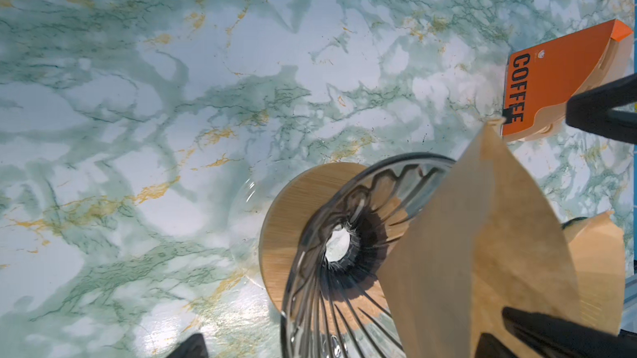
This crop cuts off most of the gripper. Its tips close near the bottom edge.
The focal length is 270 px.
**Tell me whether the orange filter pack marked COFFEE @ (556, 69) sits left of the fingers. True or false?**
false

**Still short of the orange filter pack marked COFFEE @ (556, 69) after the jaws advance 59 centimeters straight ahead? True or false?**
false

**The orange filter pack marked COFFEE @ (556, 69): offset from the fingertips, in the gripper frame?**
27.4 centimeters to the right, then 5.8 centimeters up, then 30.4 centimeters forward

